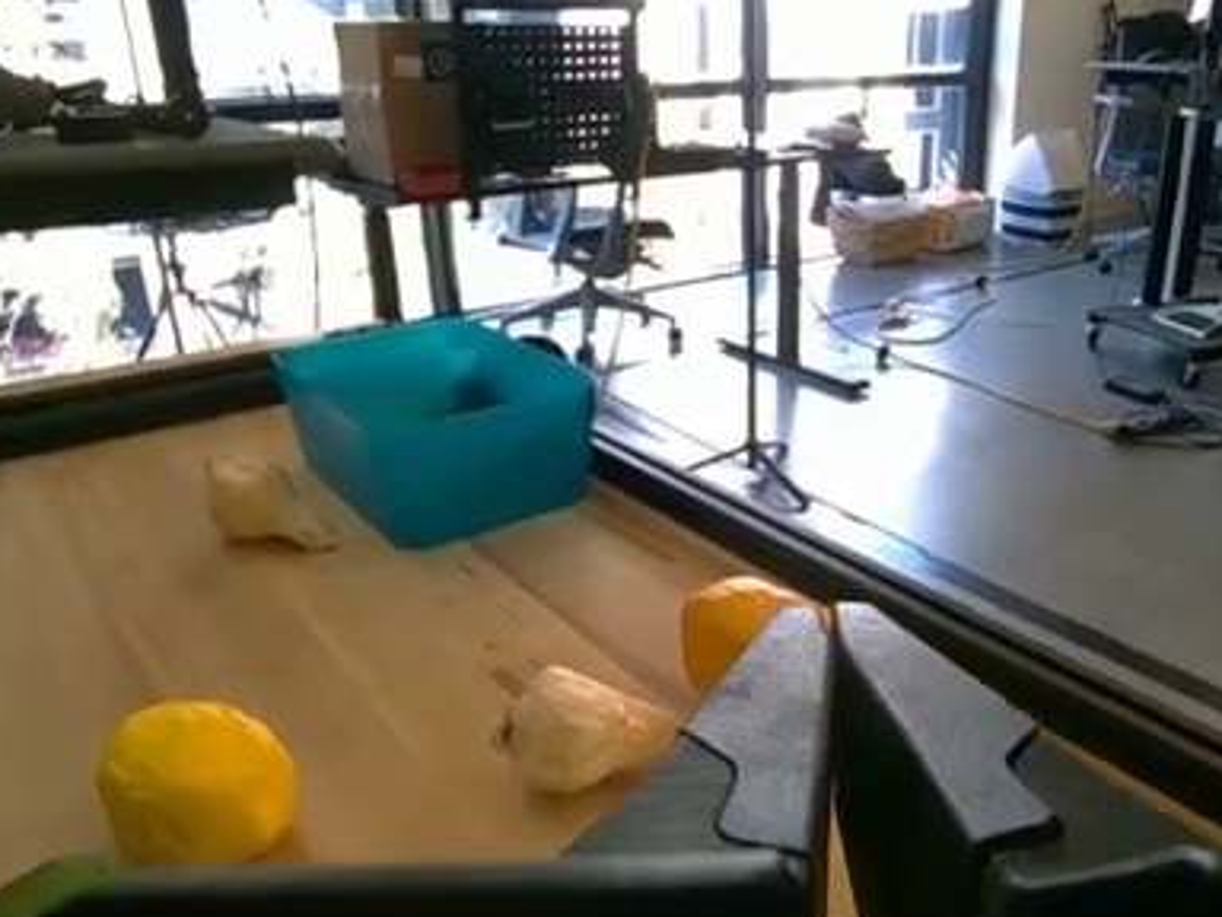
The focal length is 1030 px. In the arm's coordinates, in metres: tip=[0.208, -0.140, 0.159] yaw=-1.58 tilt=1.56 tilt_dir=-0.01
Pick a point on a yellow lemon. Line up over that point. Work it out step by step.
Yellow lemon: at (198, 788)
Going straight down, the gripper lands: below the image
Gap right in the image ≈ -0.169 m
Gap up in the image ≈ 0.147 m
Image right, in the arm's axes = (cos(yaw), sin(yaw)) = (cos(-1.58), sin(-1.58)) = (-0.009, -1.000)
Image up, in the arm's axes = (-sin(yaw), cos(yaw)) = (1.000, -0.009)
Move = gap right · image right + gap up · image up = -0.169 · (-0.009, -1.000) + 0.147 · (1.000, -0.009) = (0.149, 0.168) m
New position = tip + move = (0.208, -0.140) + (0.149, 0.168) = (0.357, 0.028) m
Distance to move = √(0.149² + 0.168²) = 0.225 m
Lined up before moving (within 0.02 m)? 0.225 ≥ 0.02, so no
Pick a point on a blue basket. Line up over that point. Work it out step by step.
Blue basket: at (482, 431)
Going straight down, the gripper lands: below the image
Gap right in the image ≈ -0.138 m
Gap up in the image ≈ 0.374 m
Image right, in the arm's axes = (cos(yaw), sin(yaw)) = (cos(-1.58), sin(-1.58)) = (-0.009, -1.000)
Image up, in the arm's axes = (-sin(yaw), cos(yaw)) = (1.000, -0.009)
Move = gap right · image right + gap up · image up = -0.138 · (-0.009, -1.000) + 0.374 · (1.000, -0.009) = (0.375, 0.135) m
New position = tip + move = (0.208, -0.140) + (0.375, 0.135) = (0.583, -0.005) m
Distance to move = √(0.375² + 0.135²) = 0.399 m
Lined up before moving (within 0.02 m)? 0.399 ≥ 0.02, so no
